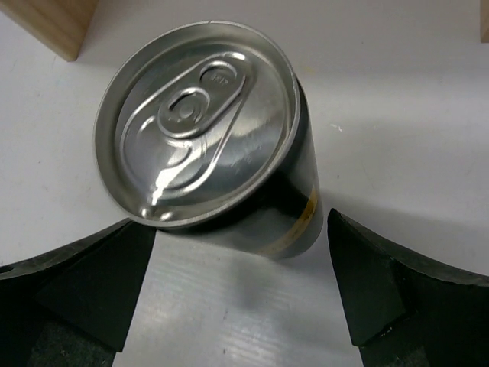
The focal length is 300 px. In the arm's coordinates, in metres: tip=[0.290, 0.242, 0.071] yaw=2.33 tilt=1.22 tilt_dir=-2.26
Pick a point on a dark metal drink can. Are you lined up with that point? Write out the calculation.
Dark metal drink can: pixel (206, 130)
Where the gripper would land if it went straight down: (240, 219)
Gap right in the image ~ 0.023 m (measured parallel to the ground, though from here the point appears left of the landing spot)
Gap up in the image ~ 0.003 m
Image right, in the arm's axes = (cos(yaw), sin(yaw)) = (cos(2.33), sin(2.33)) = (-0.688, 0.725)
Image up, in the arm's axes = (-sin(yaw), cos(yaw)) = (-0.725, -0.688)
Move = gap right * image right + gap up * image up = 0.023 * (-0.688, 0.725) + 0.003 * (-0.725, -0.688) = (-0.018, 0.015) m
Target = tip + move = (0.290, 0.242) + (-0.018, 0.015) = (0.272, 0.257) m
Length of the move = sqrt((-0.018)**2 + 0.015**2) = 0.023 m
Lined up (within 0.02 m)? 0.023 >= 0.02, so no
